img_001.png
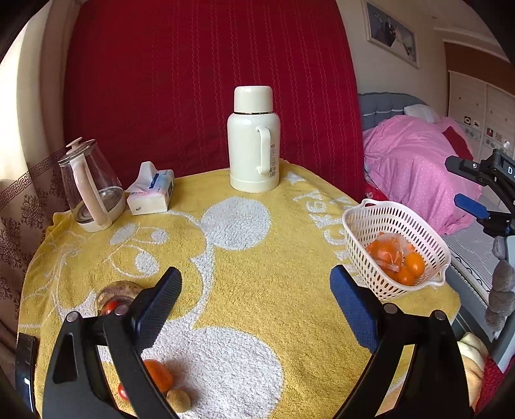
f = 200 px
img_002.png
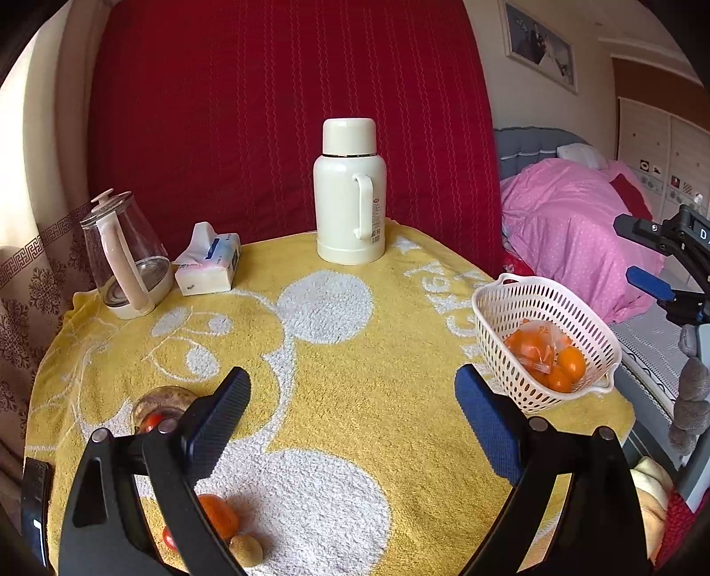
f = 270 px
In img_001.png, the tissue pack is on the left.
